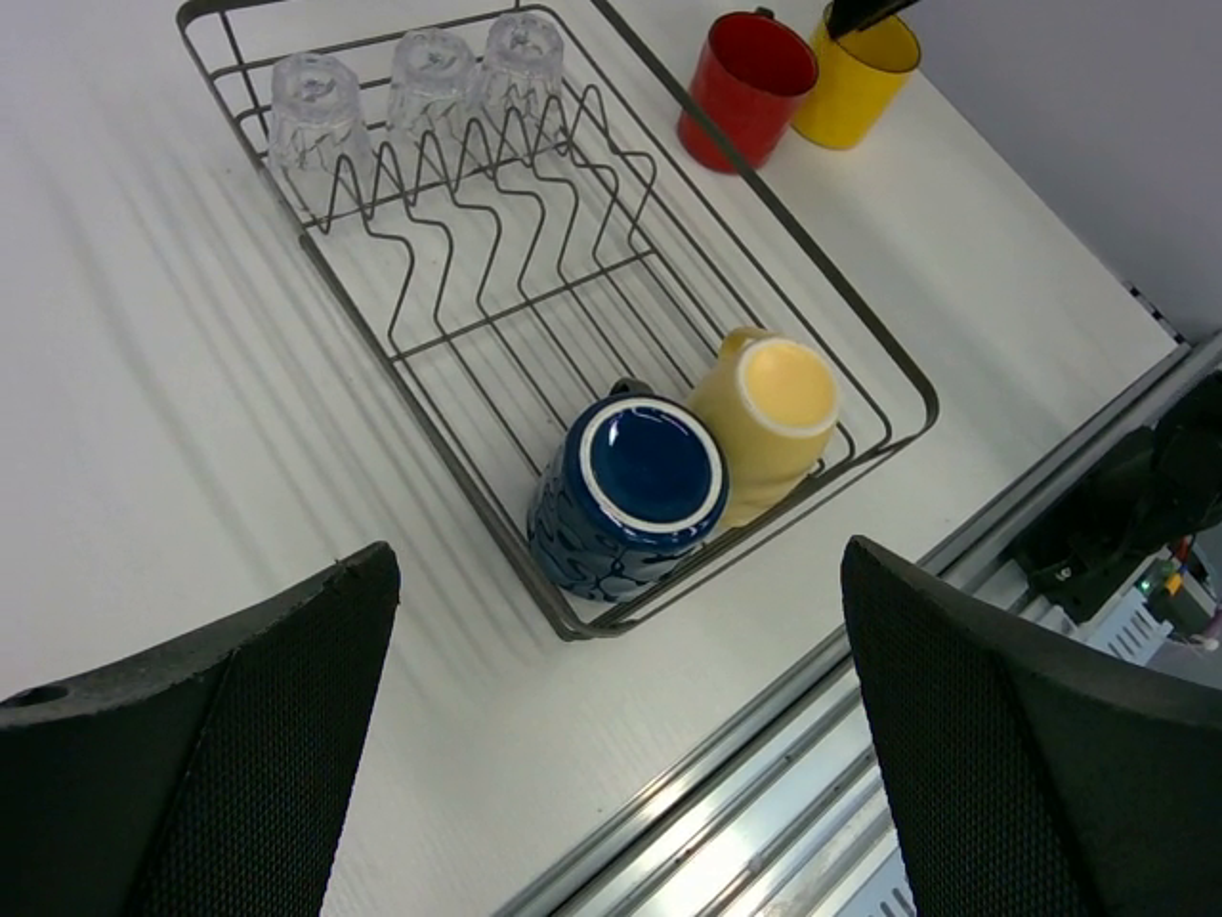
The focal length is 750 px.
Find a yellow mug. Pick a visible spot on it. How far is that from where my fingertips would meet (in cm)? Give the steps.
Where the fingertips would meet: pixel (613, 555), depth ~ 14.9 cm
Yellow mug: pixel (766, 402), depth ~ 36.2 cm
Ahead = object depth - fingertip depth = 36.2 - 14.9 = 21.3 cm
Right of the fingertips ~ 7.2 cm
Down from the fingertips ~ -4.7 cm
Total distance = sqrt(ahead**2 + right**2 + down**2) = sqrt(21.3**2 + 7.2**2 + (-4.7)**2) = 23.0 cm
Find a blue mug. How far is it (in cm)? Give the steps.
Pixel: (634, 486)
Edges: (566, 441), (682, 557)
Apparent size = sqrt((682 - 566)**2 + (557 - 441)**2) = 164 px
Actual size ~ 7.5 cm
Depth = focal length * actual size / apparent size = 750 * 7.5 / 164 = 34.3 cm
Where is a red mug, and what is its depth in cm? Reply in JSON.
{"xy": [753, 52], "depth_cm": 58.6}
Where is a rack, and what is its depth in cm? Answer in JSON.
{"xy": [520, 262], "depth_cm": 51.3}
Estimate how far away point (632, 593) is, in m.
0.391
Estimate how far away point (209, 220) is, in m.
0.465
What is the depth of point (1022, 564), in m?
0.519
